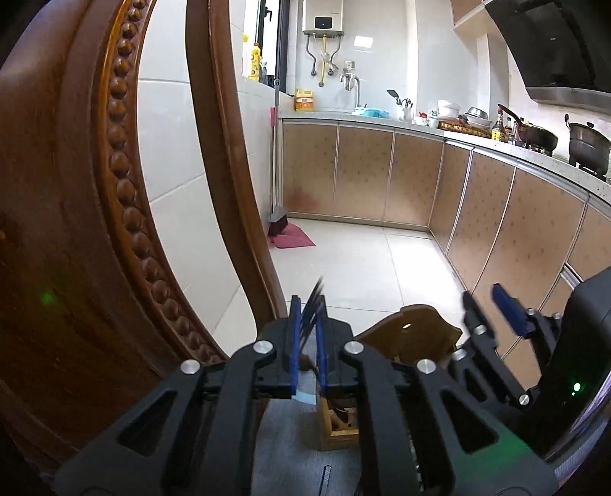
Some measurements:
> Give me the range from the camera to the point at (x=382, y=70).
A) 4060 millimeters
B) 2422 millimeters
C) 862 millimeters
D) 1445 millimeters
D) 1445 millimeters
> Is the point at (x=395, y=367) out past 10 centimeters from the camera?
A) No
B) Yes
A) No
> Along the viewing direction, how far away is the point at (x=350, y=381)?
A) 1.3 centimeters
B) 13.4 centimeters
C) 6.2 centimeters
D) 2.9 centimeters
C) 6.2 centimeters
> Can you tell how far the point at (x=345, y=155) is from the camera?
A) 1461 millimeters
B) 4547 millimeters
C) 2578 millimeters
A) 1461 millimeters
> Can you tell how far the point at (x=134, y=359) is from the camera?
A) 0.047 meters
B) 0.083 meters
B) 0.083 meters
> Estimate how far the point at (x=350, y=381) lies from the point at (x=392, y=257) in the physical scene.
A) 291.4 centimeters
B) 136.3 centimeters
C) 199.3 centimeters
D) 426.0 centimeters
B) 136.3 centimeters
